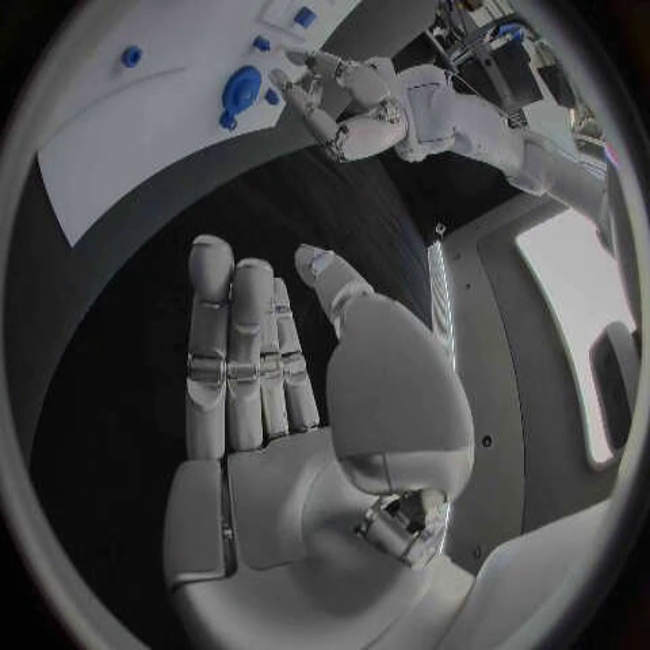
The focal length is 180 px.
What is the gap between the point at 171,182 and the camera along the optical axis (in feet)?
0.615

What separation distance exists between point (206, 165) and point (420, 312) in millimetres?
2063

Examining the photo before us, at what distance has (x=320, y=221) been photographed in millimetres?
1017

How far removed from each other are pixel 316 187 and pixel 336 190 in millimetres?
220

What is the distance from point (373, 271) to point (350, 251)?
0.251m

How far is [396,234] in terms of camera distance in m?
1.771

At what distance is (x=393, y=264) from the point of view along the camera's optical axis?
61.50 inches

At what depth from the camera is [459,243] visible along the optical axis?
7.461 feet

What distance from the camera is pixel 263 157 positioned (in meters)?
0.391

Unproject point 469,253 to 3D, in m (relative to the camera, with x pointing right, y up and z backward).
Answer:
(2.160, 0.817, -2.028)

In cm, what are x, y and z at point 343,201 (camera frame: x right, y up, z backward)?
(17.9, 73.7, -123.3)

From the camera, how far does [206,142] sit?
0.595 ft

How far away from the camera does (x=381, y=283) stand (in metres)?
1.337

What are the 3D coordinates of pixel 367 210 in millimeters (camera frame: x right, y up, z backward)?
(425, 801, -1449)

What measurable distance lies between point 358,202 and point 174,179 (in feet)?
4.762

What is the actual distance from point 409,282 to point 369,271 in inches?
30.64

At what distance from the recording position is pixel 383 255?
1466 millimetres

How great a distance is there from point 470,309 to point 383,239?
1.255 m
